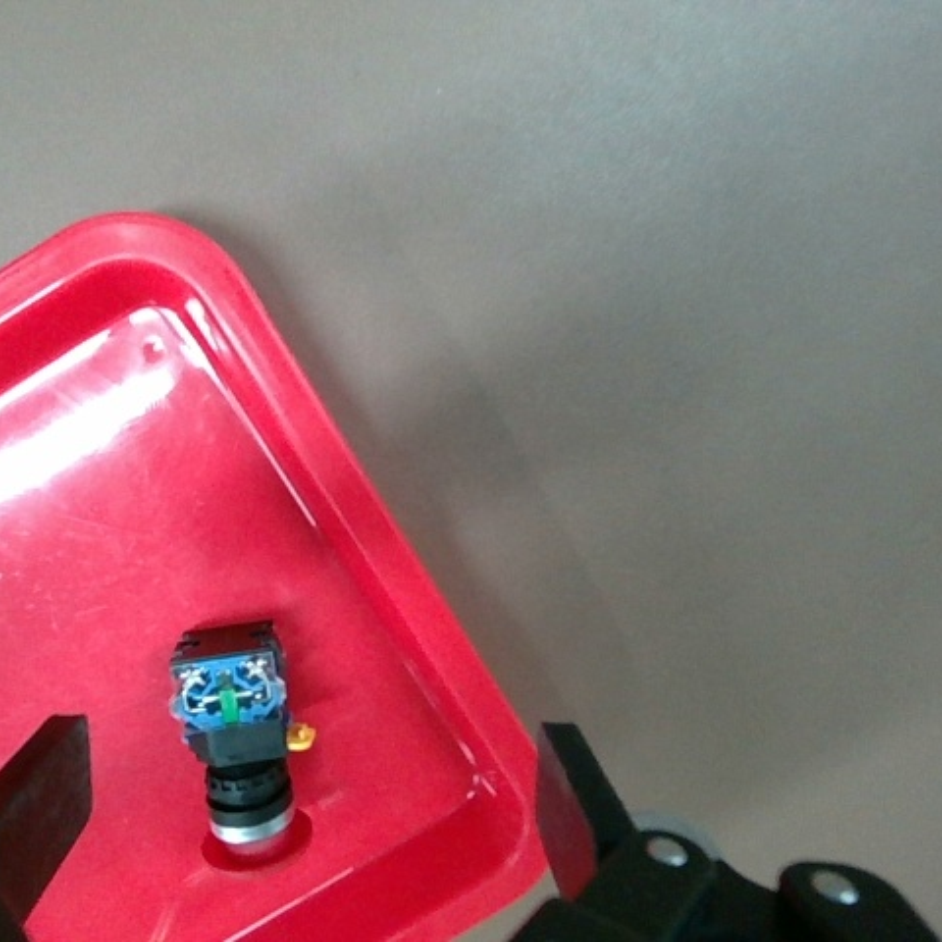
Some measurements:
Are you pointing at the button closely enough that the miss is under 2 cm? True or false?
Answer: False.
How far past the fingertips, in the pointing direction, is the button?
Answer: 7.6 cm.
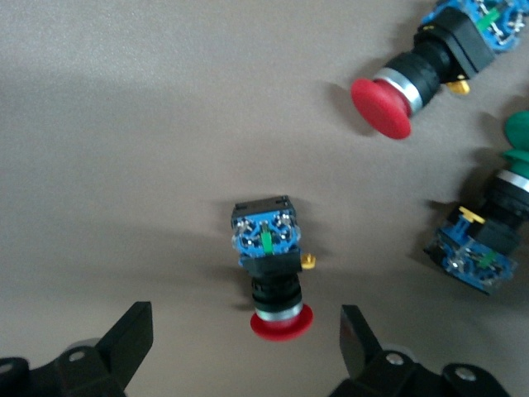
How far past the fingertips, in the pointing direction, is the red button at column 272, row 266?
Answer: 1.3 cm.
